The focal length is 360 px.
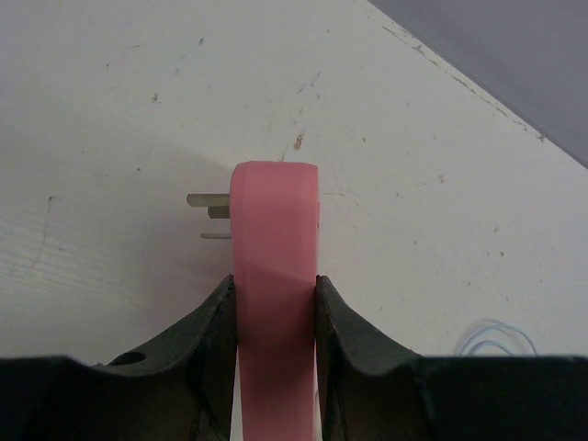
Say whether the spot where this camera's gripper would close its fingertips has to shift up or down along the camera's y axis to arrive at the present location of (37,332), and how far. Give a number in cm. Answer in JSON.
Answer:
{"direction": "down", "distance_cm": 2.9}

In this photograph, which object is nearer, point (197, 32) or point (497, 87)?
point (197, 32)

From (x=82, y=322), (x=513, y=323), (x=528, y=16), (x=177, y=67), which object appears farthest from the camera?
(x=528, y=16)

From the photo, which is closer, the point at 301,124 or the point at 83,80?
the point at 83,80

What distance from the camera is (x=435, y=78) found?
0.39m

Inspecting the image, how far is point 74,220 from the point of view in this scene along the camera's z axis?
0.19 metres

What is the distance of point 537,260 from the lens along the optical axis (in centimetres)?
40.6

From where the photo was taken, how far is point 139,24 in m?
0.24

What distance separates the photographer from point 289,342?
0.13 m

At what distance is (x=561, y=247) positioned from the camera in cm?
43.9

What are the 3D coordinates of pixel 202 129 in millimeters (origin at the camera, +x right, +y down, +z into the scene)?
(-66, -64, 243)

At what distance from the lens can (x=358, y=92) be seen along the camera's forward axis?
0.33m

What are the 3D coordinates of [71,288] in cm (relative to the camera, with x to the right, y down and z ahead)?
(-11.9, 3.4, 18.5)

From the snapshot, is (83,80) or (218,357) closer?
(218,357)

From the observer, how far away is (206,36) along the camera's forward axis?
0.862 feet

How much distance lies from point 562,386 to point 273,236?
0.09 metres

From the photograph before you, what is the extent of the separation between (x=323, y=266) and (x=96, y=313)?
0.15m

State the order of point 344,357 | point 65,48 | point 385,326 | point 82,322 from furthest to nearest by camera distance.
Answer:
point 385,326, point 65,48, point 82,322, point 344,357

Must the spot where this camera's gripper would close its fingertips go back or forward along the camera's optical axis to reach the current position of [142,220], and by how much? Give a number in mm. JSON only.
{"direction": "forward", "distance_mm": 62}

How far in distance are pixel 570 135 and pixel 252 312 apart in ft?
1.99

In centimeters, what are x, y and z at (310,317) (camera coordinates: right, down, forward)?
(0.4, 3.4, 12.9)

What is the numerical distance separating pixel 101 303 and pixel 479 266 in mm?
325

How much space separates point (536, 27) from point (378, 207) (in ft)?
0.99

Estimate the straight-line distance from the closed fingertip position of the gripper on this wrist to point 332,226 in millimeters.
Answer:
134

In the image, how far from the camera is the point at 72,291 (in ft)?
0.61

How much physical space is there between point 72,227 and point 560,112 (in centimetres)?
60.2

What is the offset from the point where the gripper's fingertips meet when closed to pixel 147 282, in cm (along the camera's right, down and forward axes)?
(-7.9, 0.9, 5.5)
